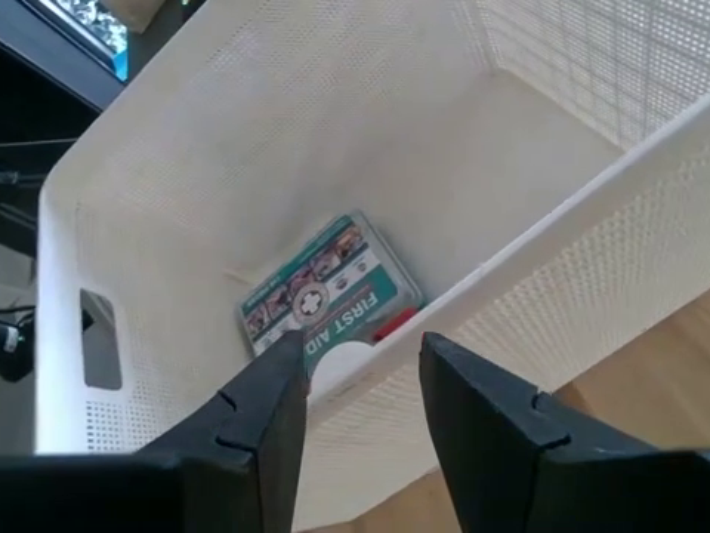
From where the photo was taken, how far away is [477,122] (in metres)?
0.436

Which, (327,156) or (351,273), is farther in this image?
(327,156)

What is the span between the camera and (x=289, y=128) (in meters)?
0.427

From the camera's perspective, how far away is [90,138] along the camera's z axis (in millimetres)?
355

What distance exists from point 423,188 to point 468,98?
3.79 inches

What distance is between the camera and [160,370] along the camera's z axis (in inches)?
11.97

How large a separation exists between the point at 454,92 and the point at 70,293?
1.178ft

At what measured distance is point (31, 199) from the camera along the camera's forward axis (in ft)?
1.551

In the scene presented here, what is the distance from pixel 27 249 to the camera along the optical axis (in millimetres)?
516

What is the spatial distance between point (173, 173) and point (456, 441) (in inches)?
14.72

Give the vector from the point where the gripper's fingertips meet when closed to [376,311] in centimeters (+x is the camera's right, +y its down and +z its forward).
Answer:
(1.2, 1.4, 24.4)

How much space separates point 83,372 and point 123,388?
27 mm

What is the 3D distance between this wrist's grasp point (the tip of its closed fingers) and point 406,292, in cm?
24.6

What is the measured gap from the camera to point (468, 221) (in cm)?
39.9

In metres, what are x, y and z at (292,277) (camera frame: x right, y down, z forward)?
(-0.054, 0.009, 0.409)

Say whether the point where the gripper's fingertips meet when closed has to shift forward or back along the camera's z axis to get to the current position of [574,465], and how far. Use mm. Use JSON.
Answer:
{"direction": "back", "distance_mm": 56}

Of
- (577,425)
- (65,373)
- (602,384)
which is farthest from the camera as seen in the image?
(602,384)

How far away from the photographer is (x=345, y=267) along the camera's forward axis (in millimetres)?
382

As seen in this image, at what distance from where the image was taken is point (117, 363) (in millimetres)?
292

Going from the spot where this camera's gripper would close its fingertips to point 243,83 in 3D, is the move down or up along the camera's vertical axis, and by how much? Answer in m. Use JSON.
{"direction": "up", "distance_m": 0.170}

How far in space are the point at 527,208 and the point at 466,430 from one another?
1.071 ft

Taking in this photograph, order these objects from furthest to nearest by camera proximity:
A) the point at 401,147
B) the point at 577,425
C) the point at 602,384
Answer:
the point at 401,147 > the point at 602,384 > the point at 577,425

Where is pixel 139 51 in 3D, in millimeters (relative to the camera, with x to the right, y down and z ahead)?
(-361, -361, 776)

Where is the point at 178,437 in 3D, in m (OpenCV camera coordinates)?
(-0.023, 0.022, 0.060)

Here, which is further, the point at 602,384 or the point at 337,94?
the point at 337,94

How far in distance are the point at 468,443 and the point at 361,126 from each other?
1.319 feet
